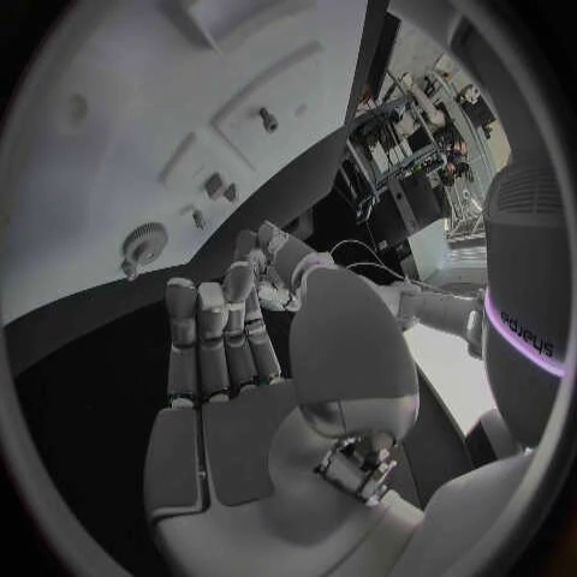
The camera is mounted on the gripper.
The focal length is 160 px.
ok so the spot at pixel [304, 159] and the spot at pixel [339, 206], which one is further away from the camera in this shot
the spot at pixel [339, 206]
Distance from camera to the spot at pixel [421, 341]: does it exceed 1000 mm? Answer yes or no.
yes
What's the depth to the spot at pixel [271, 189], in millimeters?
roughly 302 mm
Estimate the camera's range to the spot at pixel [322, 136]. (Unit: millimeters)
roughly 222 mm
